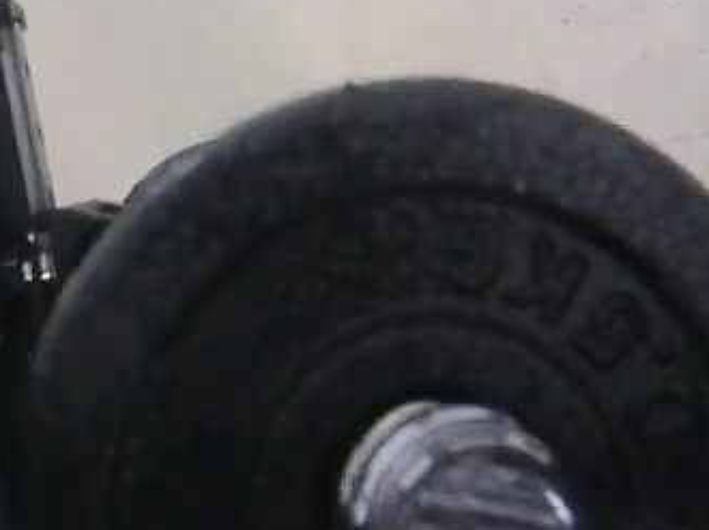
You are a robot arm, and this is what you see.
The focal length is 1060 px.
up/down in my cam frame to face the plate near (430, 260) Up.
